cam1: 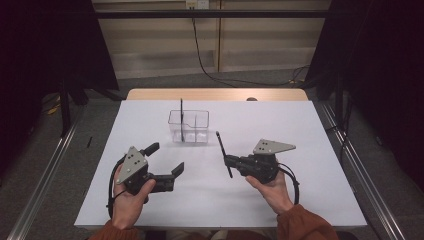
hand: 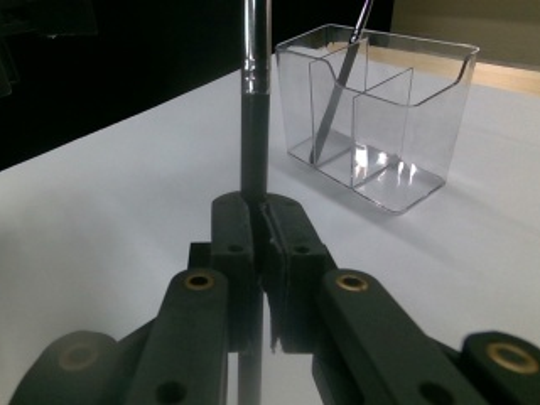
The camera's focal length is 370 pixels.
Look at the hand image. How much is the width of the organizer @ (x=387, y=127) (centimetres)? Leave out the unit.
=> 13.1
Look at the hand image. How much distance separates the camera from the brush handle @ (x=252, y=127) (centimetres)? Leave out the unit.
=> 8.4
